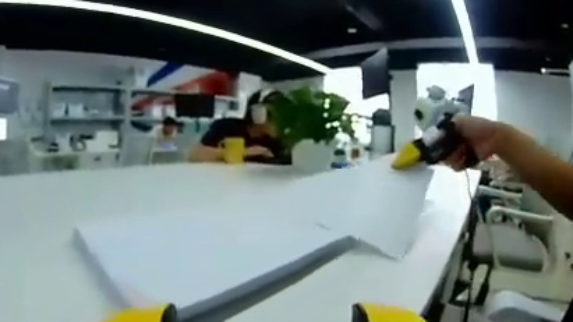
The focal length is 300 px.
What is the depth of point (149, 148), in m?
2.456
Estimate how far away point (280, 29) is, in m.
4.491
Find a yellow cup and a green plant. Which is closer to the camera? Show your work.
Yellow cup: pixel (233, 145), depth ≈ 135.8 cm
Green plant: pixel (304, 113), depth ≈ 93.7 cm
Comparison: 93.7 < 135.8
Closer to the camera: green plant
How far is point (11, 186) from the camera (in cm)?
62.9
